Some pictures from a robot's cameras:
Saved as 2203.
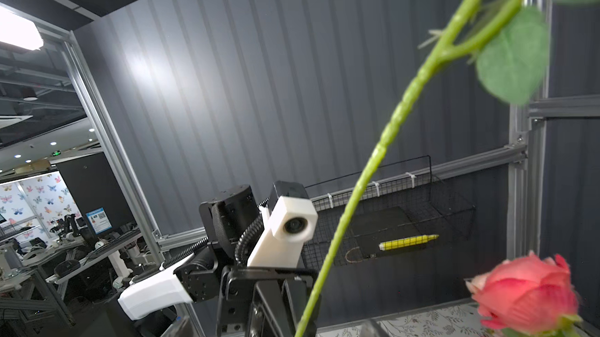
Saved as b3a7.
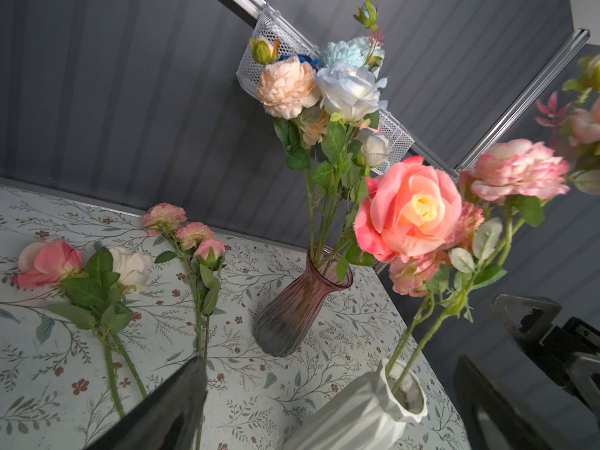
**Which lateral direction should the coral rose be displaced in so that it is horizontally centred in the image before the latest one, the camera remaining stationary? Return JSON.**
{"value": "left"}

